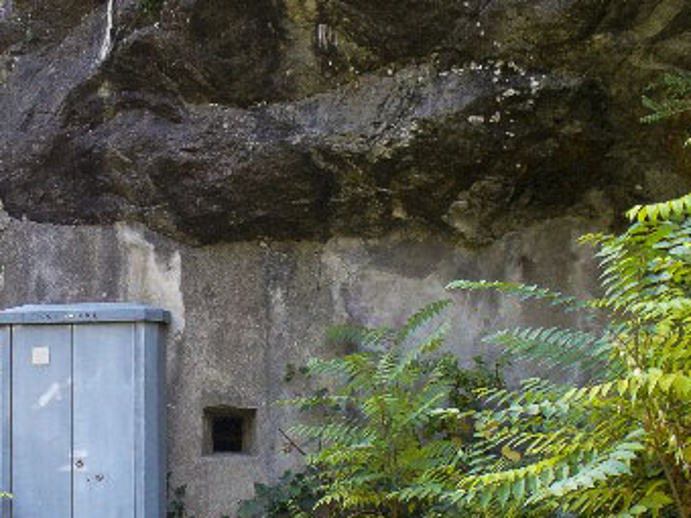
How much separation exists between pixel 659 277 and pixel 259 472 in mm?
3769

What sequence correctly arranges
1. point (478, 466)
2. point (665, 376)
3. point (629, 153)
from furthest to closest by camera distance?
point (629, 153) → point (478, 466) → point (665, 376)

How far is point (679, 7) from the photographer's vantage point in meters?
7.26

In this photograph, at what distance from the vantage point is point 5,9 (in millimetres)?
9041

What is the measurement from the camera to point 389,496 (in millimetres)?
6733

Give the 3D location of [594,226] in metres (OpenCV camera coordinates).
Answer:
(1.66, -0.21, 7.96)

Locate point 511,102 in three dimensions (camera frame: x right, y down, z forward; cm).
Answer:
(105, -99, 761)

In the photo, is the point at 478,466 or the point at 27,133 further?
the point at 27,133

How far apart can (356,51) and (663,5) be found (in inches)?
76.9

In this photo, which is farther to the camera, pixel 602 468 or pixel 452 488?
pixel 452 488

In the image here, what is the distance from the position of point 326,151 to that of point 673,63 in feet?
7.40

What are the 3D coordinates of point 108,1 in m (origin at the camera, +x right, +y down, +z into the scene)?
(-1.75, -1.91, 8.61)

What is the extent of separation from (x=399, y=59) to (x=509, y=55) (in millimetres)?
740

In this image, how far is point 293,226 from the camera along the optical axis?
831cm

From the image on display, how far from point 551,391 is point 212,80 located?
376cm

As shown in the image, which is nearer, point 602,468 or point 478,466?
point 602,468

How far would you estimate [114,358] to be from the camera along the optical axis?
8087 millimetres

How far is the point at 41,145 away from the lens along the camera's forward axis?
8.59 metres

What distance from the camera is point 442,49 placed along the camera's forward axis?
7.78m

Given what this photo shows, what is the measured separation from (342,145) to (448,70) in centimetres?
85

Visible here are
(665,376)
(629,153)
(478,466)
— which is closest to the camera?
(665,376)

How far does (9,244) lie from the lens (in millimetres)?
8718

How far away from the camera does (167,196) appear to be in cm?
833
